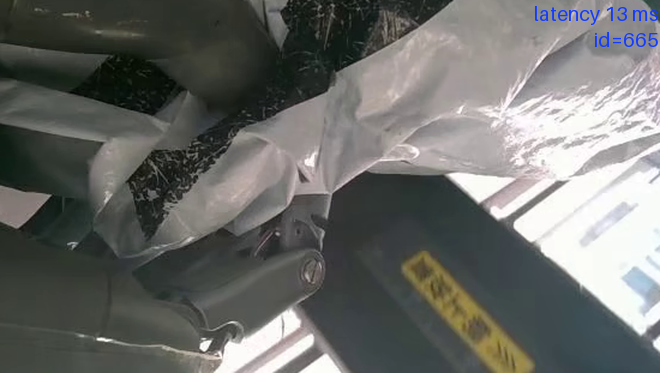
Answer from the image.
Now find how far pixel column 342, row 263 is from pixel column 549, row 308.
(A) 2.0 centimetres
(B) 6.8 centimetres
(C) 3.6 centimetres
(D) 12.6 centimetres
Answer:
D
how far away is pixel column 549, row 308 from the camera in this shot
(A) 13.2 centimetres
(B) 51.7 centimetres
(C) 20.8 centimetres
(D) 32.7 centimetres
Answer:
D
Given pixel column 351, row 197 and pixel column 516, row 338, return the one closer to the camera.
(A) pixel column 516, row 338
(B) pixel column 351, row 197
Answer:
A
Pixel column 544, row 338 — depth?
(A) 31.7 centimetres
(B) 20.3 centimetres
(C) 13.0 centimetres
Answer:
A
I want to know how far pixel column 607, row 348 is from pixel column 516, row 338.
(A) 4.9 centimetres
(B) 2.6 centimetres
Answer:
A
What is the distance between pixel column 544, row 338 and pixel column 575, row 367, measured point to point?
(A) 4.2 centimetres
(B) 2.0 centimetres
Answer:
B
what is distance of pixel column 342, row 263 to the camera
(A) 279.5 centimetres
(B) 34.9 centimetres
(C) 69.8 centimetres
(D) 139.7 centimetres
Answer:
B
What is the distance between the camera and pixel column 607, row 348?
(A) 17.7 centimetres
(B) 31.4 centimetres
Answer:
B
